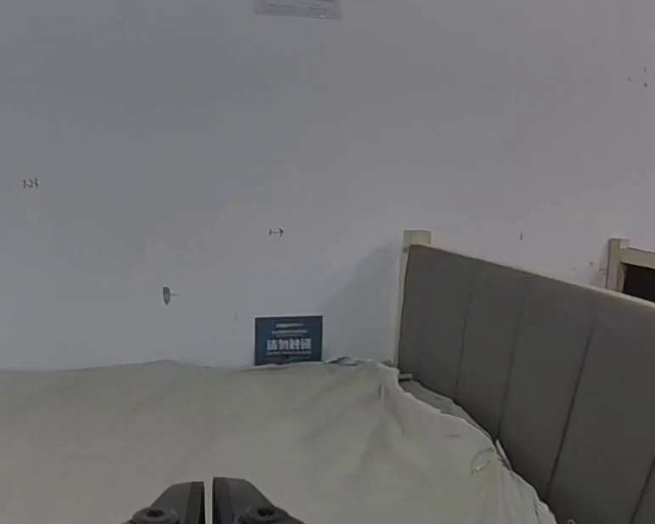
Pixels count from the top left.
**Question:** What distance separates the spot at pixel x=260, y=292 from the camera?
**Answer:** Estimated at 1206 mm.

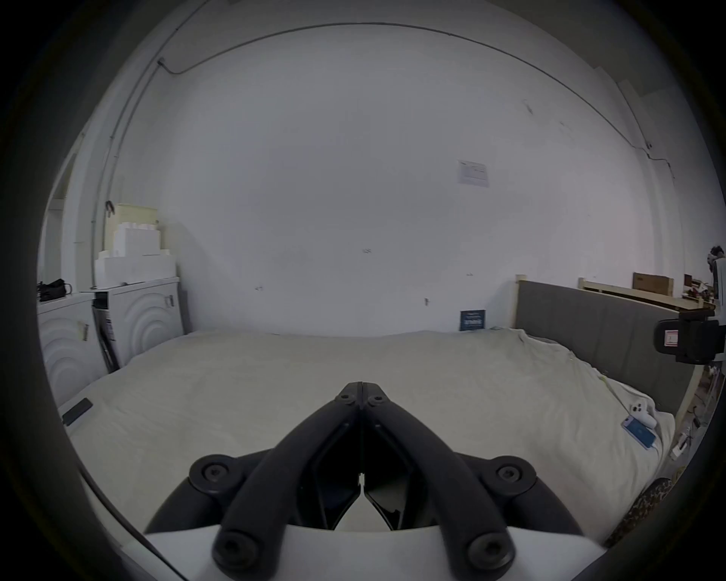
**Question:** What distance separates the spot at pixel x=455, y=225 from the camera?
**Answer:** Estimated at 1141 mm.

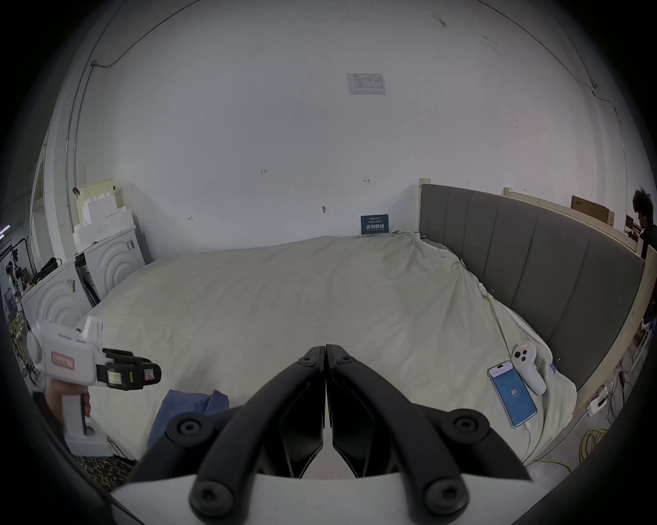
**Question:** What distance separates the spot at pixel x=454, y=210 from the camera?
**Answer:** Estimated at 678 mm.

